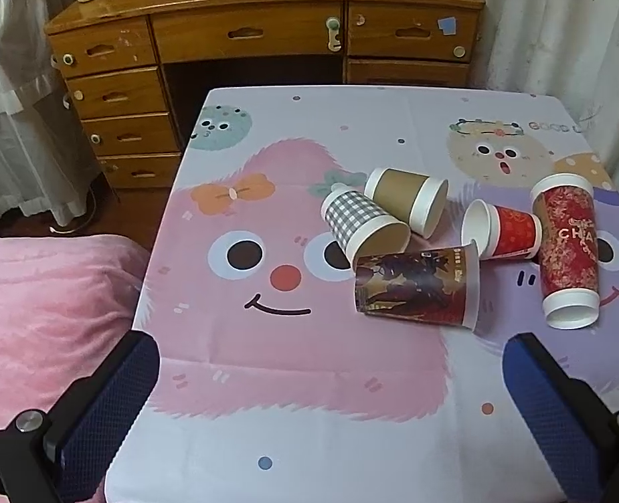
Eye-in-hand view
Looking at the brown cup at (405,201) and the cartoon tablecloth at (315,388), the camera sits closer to the cartoon tablecloth.
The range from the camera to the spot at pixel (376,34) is 40 in.
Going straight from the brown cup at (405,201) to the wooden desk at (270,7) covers 31 in.
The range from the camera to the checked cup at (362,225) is 18 in.
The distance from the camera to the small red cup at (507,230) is 18 in.
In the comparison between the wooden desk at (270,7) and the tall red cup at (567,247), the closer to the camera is the tall red cup.
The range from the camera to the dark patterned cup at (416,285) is 16 in.
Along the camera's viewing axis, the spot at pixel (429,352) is 18 in out.
